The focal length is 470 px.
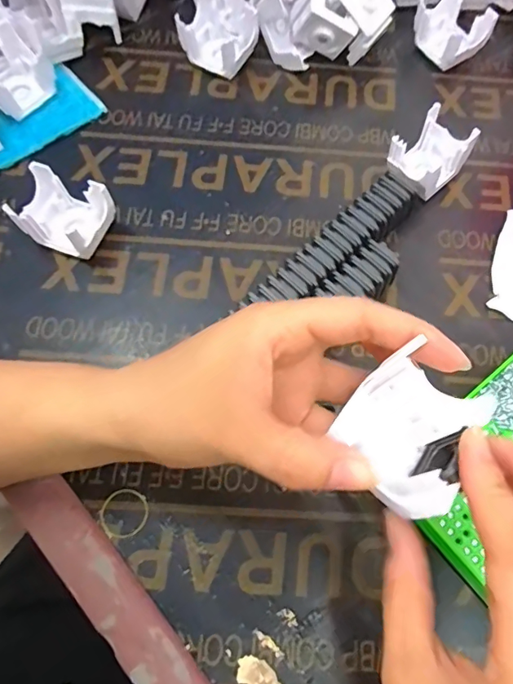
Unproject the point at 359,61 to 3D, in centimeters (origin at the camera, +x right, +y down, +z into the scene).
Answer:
(9.7, -25.4, 44.2)

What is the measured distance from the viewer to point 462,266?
0.36m

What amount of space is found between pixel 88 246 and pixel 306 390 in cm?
22.7

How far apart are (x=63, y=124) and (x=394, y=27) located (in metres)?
0.32

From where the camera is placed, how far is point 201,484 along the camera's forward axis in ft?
1.00

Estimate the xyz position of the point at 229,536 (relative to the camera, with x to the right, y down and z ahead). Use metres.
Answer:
(-0.016, 0.123, 0.292)

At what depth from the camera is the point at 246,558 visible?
0.28 metres

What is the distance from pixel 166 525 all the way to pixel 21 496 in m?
0.09

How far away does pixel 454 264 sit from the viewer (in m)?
0.36

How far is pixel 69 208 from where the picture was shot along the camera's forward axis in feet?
1.27

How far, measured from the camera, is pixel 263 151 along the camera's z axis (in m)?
0.41

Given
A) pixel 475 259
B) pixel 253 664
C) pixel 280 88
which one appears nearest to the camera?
pixel 253 664

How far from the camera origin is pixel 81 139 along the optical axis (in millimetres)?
425

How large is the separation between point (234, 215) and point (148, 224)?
0.07 m

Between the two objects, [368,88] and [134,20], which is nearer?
[368,88]

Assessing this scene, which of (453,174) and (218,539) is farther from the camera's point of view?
(453,174)

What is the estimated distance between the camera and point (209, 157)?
1.346 ft

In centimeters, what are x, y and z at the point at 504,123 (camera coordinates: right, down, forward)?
(22.1, -19.2, 40.9)

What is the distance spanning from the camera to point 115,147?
0.42 m

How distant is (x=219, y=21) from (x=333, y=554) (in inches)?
17.85

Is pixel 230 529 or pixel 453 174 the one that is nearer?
pixel 230 529

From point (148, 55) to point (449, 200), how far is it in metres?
0.30

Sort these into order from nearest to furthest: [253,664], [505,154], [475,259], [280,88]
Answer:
[253,664] → [475,259] → [505,154] → [280,88]
